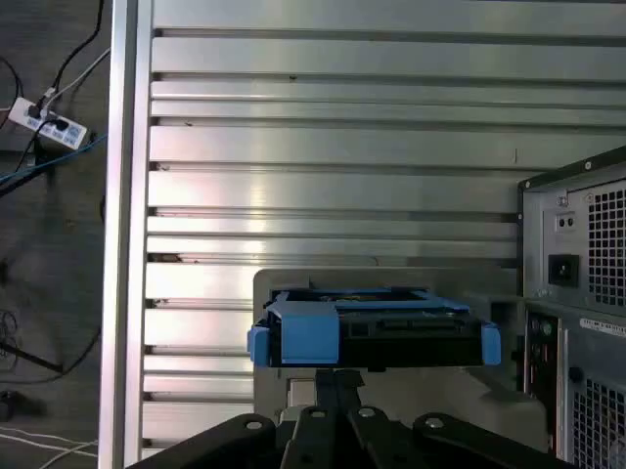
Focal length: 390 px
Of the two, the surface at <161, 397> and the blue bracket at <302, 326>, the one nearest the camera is the blue bracket at <302, 326>.
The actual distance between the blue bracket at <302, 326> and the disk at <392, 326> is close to 4 cm.
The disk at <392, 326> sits 18 cm from the camera.
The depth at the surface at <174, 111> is 34 cm.
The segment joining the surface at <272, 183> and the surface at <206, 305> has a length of 12 cm.
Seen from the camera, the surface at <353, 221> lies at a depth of 34 cm.
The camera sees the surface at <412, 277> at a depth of 33 cm.
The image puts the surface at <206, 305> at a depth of 34 cm.
